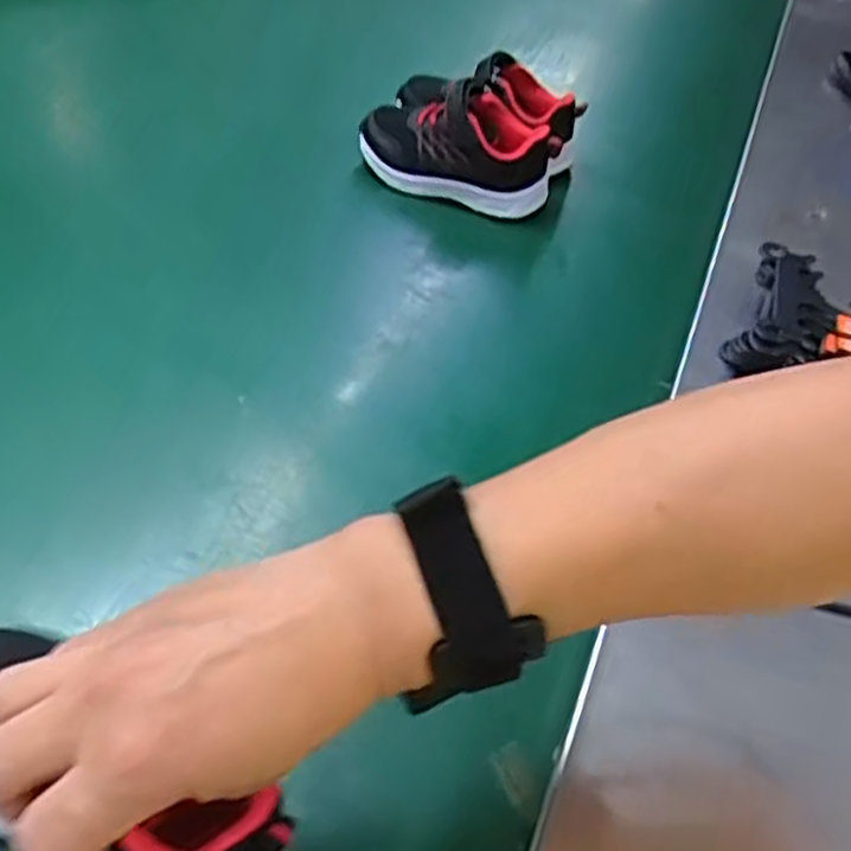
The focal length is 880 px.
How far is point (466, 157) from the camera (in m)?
0.639
